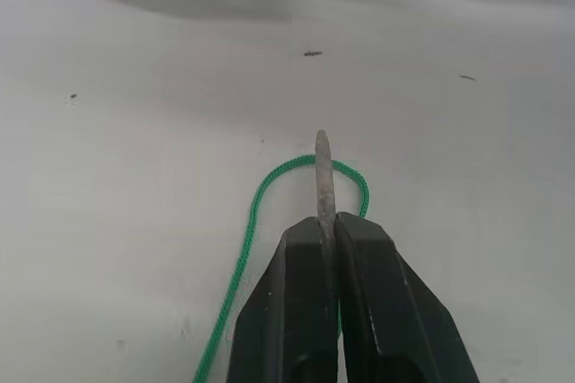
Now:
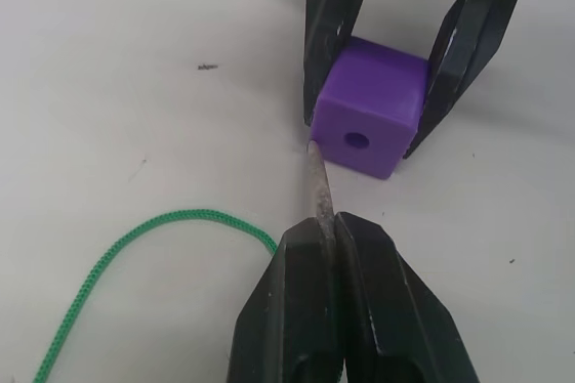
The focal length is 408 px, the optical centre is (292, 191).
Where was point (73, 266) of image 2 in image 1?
[234, 197]
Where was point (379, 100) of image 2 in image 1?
moved
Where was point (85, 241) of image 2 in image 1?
[240, 177]
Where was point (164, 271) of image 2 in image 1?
[312, 201]
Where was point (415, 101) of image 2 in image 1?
moved
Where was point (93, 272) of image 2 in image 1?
[252, 202]
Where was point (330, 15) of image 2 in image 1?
moved
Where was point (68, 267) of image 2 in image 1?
[230, 198]
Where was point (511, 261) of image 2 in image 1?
out of view
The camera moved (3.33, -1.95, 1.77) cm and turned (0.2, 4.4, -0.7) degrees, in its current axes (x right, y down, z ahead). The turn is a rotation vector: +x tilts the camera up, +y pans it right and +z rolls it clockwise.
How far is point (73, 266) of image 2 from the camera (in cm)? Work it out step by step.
Same point in image 1: (234, 197)
Lens distortion: small
With the camera's turn undone = (234, 197) rotated by (-0.2, -4.4, 0.7) degrees = (202, 198)
Shift in x = 202 - 73 = 129 px
Pixels from centre = 202 - 292 = -90 px
Depth = (focal length * move right - pixels from centre * move ahead) / shift = (408 * 3.33 - (-90) * 1.77) / 129 = (1358.64 - (-159.3)) / 129 = 1517.94 / 129 = 11.8 cm
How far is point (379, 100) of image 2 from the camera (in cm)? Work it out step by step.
Same point in image 1: it moved, so can't triangulate
Depth by eye ~ 12.4 cm
